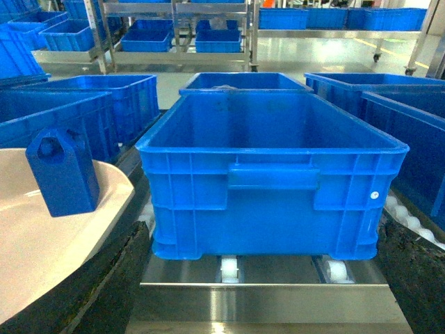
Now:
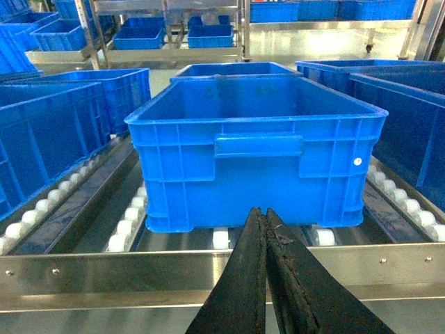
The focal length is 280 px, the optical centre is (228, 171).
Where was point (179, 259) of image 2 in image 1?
[185, 291]
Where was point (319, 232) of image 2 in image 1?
[331, 263]
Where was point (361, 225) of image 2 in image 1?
[375, 258]
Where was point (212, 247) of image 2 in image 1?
[220, 277]
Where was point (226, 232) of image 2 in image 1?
[234, 260]
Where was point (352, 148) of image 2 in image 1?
[370, 182]
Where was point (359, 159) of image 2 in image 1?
[376, 193]
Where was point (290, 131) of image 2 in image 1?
[307, 163]
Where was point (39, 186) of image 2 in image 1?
hidden
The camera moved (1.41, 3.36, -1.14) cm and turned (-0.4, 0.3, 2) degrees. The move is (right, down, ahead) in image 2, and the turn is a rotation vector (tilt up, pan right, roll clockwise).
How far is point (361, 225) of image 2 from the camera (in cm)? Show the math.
Match in image 1: (375, 258)
Lens distortion: small
Without the rotation = (375, 258) rotated by (0.4, -0.3, -2) degrees = (376, 250)
Disparity in y = 250 - 225 = 25 px
Pixels from centre = 250 - 171 = 79 px
Depth = (focal length × move down - pixels from centre × move ahead) / disparity = (280 × 3.36 - 79 × (-1.14)) / 25 = (940.8 - (-90.06)) / 25 = 1030.86 / 25 = 41.2 cm
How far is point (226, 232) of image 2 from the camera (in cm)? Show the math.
Match in image 1: (234, 260)
Lens distortion: small
Without the rotation = (234, 260) rotated by (0.4, -0.3, -2) degrees = (236, 258)
Disparity in y = 258 - 232 = 26 px
Pixels from centre = 258 - 171 = 87 px
Depth = (focal length × move down - pixels from centre × move ahead) / disparity = (280 × 3.36 - 87 × (-1.14)) / 26 = (940.8 - (-99.18)) / 26 = 1039.98 / 26 = 40.0 cm
